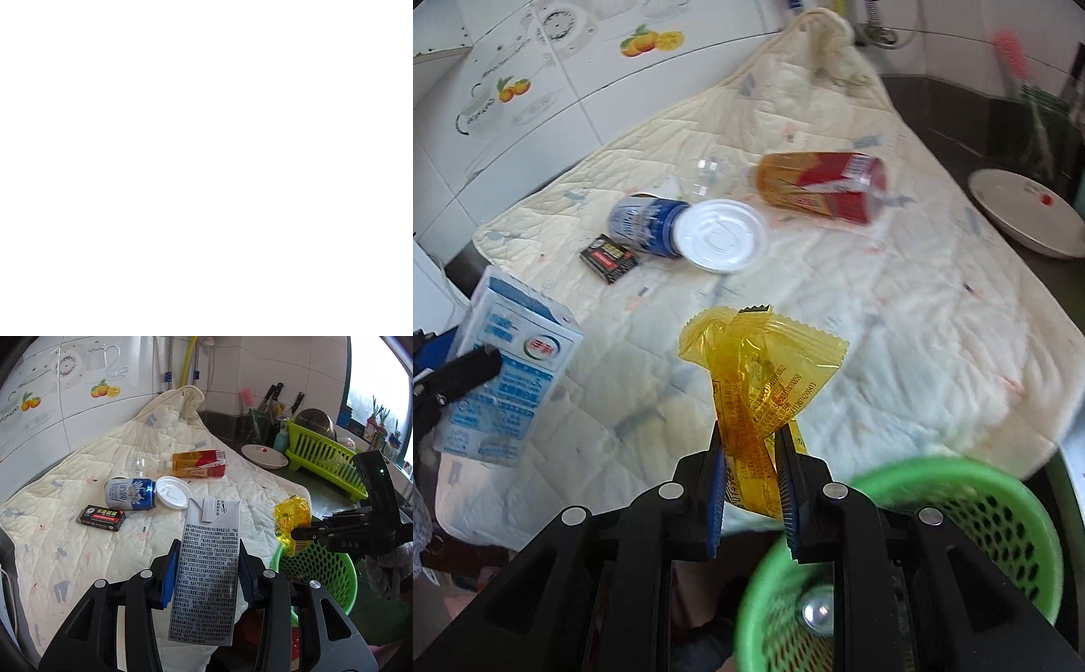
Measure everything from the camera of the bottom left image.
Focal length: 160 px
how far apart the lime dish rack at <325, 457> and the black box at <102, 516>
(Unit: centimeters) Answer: It's about 68.6 cm.
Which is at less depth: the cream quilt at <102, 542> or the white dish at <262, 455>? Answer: That would be the cream quilt.
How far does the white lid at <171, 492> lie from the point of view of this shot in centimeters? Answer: It's about 34.8 cm away.
